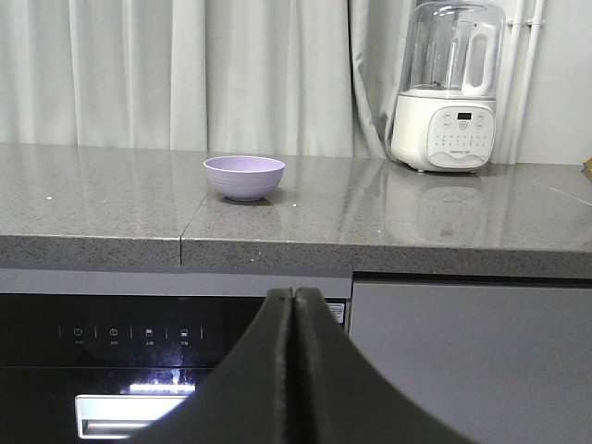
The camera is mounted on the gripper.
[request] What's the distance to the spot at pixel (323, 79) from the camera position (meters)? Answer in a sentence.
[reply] Measured from the camera, the spot at pixel (323, 79) is 1.163 m away.
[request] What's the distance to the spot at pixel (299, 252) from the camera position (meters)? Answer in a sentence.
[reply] Measured from the camera, the spot at pixel (299, 252) is 0.595 m away.
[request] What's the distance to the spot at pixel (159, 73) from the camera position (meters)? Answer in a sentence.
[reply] Measured from the camera, the spot at pixel (159, 73) is 1.147 m away.
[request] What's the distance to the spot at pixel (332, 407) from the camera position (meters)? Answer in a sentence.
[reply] Measured from the camera, the spot at pixel (332, 407) is 0.068 m away.
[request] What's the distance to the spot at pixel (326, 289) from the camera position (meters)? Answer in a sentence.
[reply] Measured from the camera, the spot at pixel (326, 289) is 0.625 m away.
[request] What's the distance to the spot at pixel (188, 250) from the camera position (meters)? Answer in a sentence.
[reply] Measured from the camera, the spot at pixel (188, 250) is 0.586 m away.
